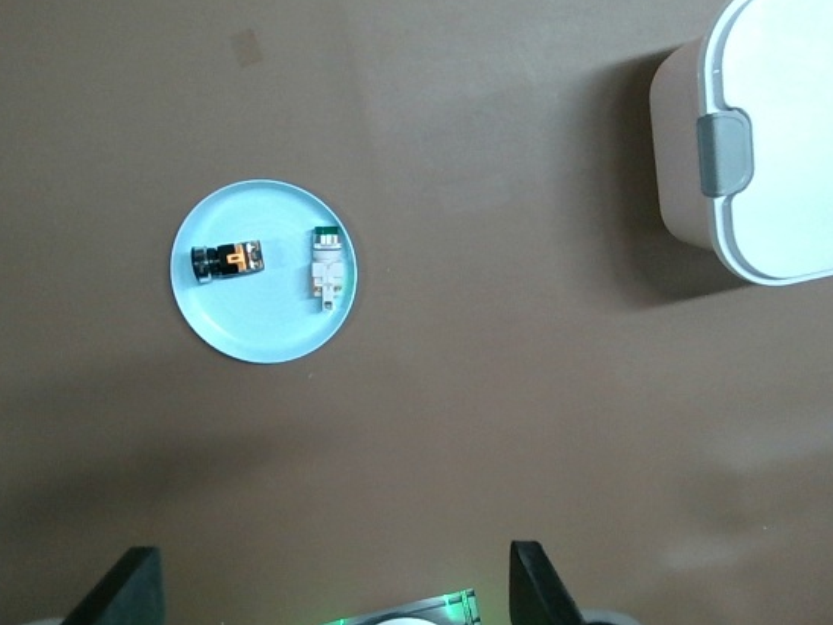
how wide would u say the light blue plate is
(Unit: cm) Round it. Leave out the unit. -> 19
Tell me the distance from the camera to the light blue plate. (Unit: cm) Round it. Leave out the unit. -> 62
